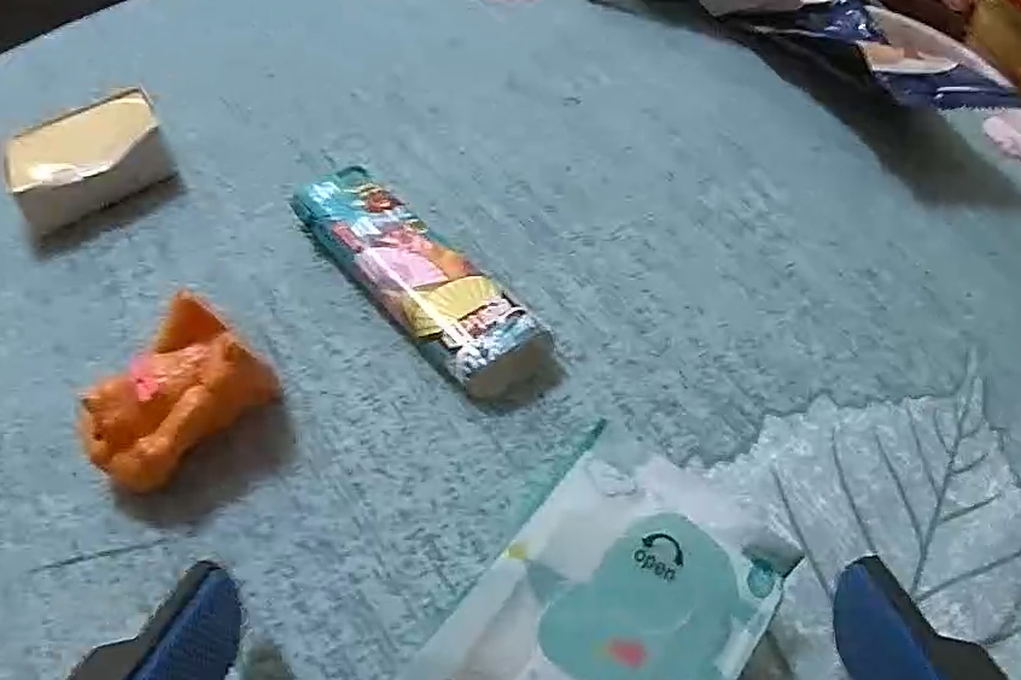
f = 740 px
**Between the orange wrapper and the image centre, which has the smaller pixel x-coordinate, the object or the centre?**
the object

**The orange wrapper would vanish from the frame earliest under a pan in which direction, right or left?**
right

